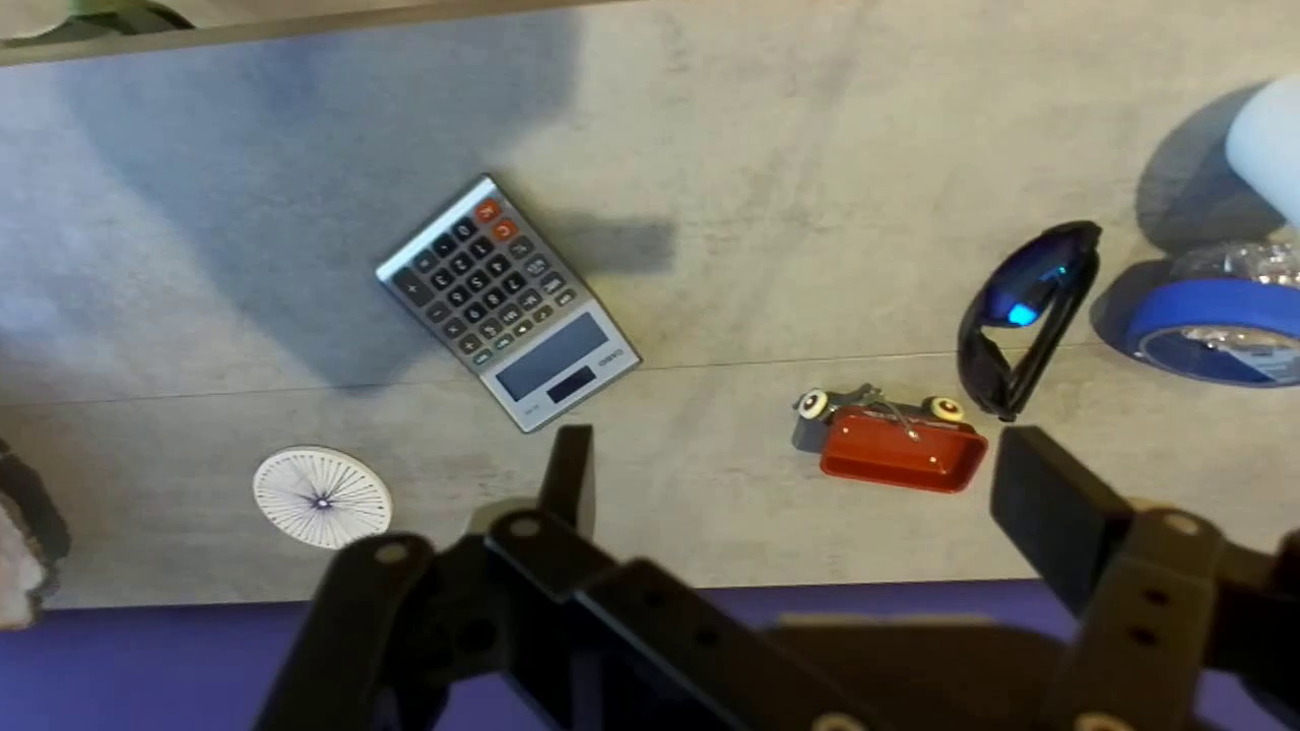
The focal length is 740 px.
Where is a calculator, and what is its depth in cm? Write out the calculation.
Location: (475, 275)
Endpoints: (429, 222), (584, 397)
Size in pixels = sqrt((584 - 429)^2 + (397 - 222)^2) = 234 px
Actual size ≈ 14.3 cm
Distance from the camera = focal length * actual size / size in pixels = 740 * 14.3 / 234 = 45.2 cm
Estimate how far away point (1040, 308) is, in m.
0.419
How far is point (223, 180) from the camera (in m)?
0.436
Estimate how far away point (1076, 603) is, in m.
0.130
